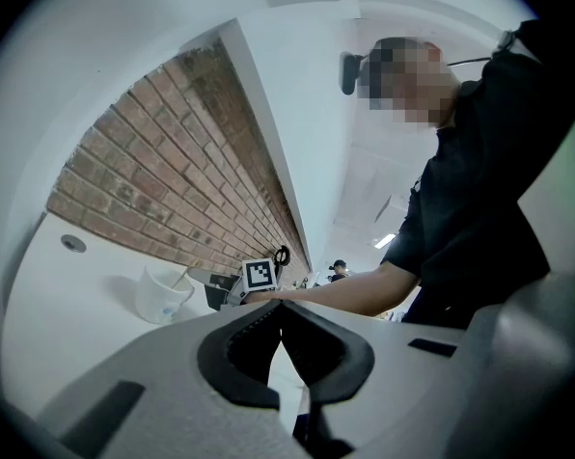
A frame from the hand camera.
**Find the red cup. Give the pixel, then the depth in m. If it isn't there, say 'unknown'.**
unknown

**For this image, determine the depth of the spot at (229,127).**
The spot at (229,127) sits about 0.479 meters away.

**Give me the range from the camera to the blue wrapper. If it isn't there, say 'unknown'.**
unknown

